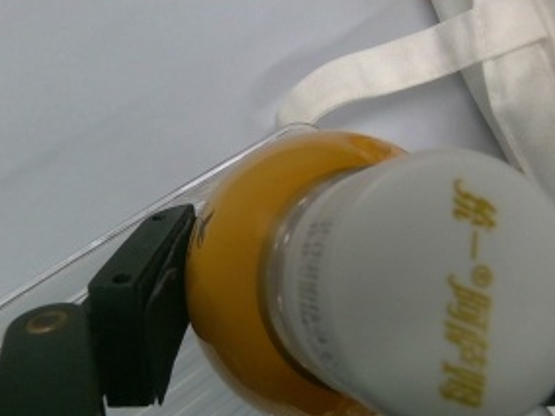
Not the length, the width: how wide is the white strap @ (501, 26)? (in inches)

I'd say 0.9 inches.

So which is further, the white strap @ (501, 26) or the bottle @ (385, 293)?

The white strap is further away.

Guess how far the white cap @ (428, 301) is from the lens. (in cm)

Roughly 4.9 centimetres from the viewpoint.

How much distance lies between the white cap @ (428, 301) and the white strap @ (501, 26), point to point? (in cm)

I'd say 18.6 centimetres.

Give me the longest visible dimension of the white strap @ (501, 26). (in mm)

Around 123 millimetres, longest side.

